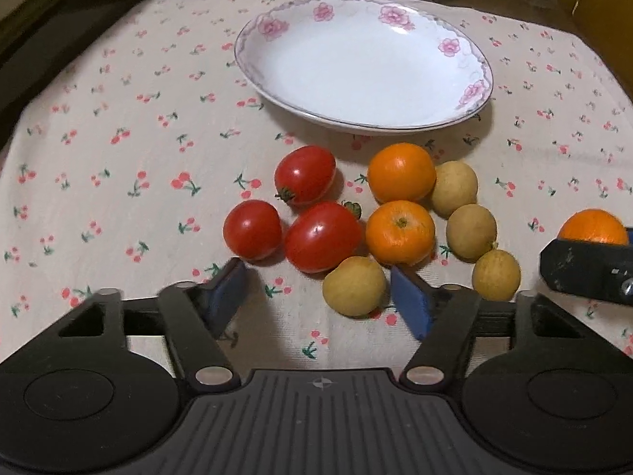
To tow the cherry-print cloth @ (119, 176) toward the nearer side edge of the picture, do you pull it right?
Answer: No.
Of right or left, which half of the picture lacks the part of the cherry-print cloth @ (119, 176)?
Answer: Right.
